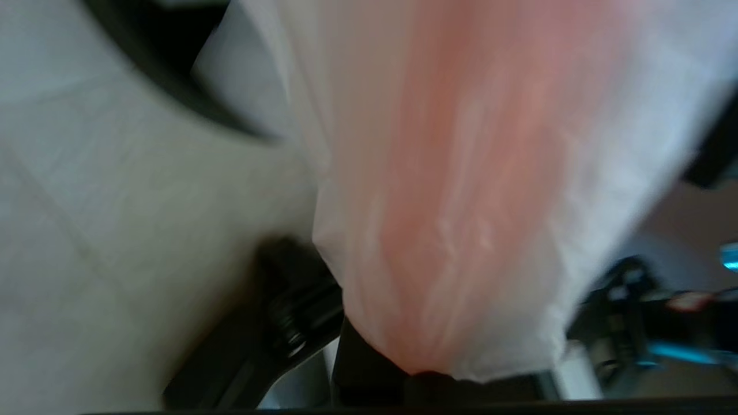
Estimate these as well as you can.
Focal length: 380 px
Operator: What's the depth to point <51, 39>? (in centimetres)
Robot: 38.2
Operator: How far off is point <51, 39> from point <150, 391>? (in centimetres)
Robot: 47.8
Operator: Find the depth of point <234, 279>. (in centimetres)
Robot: 56.6
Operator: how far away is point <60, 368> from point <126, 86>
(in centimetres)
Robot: 36.0
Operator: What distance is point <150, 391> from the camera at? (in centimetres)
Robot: 55.5
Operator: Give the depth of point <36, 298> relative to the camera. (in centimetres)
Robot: 42.3
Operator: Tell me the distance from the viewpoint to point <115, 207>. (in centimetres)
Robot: 44.4
